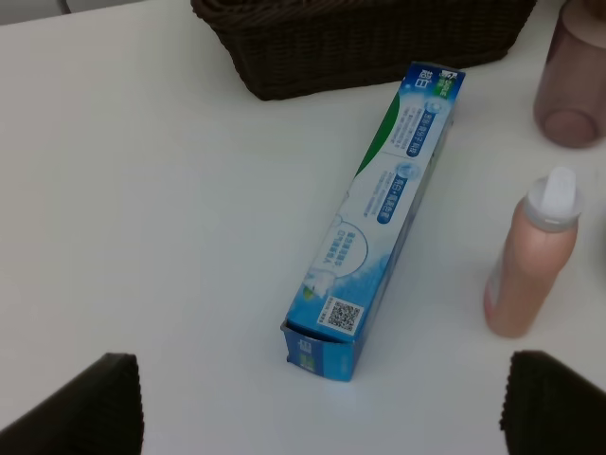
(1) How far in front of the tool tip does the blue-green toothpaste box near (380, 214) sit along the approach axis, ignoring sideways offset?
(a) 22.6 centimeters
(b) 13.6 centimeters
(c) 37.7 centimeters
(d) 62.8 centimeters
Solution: (a)
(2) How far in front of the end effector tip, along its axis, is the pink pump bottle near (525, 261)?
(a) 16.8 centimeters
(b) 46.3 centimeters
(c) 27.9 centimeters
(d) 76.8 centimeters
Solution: (a)
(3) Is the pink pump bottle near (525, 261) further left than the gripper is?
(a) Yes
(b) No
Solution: (b)
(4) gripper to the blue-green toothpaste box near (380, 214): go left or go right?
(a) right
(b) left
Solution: (a)
